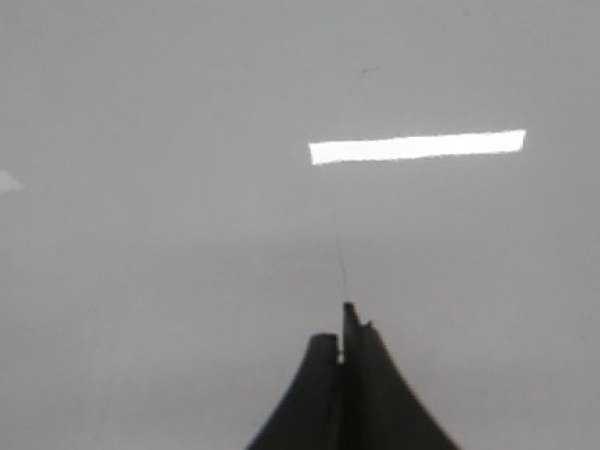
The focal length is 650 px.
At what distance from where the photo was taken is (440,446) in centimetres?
7.7

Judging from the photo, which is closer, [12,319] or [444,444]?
[444,444]

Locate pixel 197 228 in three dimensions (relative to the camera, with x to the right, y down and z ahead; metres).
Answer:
(-0.049, 0.002, 0.318)

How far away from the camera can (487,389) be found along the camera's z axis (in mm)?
294

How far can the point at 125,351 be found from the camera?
0.321 metres

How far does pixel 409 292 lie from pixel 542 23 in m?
0.143

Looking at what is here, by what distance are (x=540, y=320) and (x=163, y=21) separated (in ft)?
0.755

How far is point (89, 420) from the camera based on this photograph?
32.2 centimetres

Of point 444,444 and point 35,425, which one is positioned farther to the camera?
point 35,425

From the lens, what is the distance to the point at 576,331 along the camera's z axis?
29.0 centimetres

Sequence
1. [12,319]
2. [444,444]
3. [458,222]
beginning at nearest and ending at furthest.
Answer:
[444,444]
[458,222]
[12,319]

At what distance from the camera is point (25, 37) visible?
336 mm

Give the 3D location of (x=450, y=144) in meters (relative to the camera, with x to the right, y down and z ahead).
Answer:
(0.071, -0.038, 0.304)

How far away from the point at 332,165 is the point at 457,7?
3.83 inches

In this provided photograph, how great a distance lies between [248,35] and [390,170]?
0.318ft

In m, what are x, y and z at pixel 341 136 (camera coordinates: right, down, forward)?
(0.020, -0.043, 0.311)

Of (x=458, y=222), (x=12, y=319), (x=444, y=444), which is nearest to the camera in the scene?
(x=444, y=444)

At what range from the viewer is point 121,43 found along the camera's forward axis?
0.329m

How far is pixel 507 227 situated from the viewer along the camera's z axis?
0.298 meters

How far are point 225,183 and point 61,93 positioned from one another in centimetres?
9.5

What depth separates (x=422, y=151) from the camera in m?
0.306

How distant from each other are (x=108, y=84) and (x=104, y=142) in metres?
0.029
